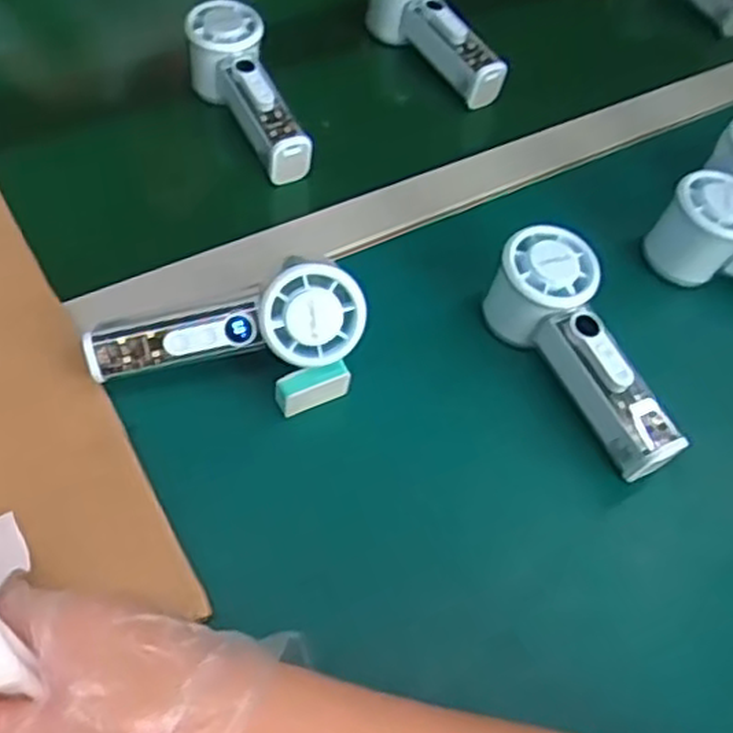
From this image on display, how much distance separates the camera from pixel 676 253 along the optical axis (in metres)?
0.532

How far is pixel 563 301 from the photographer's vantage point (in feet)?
1.495

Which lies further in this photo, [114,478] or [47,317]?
[47,317]

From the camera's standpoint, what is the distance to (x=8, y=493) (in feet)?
1.310

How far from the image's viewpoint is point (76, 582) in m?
0.379

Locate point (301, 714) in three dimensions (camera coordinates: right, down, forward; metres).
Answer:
(-0.023, 0.122, 0.282)

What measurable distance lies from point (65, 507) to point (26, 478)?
27 millimetres

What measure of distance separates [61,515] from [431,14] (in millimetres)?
476

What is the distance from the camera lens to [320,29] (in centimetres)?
72.5

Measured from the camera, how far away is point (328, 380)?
445mm

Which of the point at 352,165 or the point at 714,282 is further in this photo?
the point at 352,165

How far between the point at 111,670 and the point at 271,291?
0.683 ft

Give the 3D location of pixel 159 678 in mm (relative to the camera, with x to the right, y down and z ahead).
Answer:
(-73, 111, 284)

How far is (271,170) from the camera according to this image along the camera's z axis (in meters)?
0.550

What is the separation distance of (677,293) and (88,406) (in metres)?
0.401

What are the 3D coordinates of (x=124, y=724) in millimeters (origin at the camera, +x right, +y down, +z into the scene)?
(-83, 122, 272)

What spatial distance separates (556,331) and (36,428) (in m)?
0.296

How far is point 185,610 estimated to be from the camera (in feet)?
1.247

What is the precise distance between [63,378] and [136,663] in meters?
0.207

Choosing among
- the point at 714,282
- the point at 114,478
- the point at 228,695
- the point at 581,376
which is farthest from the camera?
the point at 714,282

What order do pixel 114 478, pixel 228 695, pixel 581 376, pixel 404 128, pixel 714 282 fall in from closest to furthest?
pixel 228 695 < pixel 114 478 < pixel 581 376 < pixel 714 282 < pixel 404 128

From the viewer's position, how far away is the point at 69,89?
140.5 cm

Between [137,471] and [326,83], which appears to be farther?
[326,83]
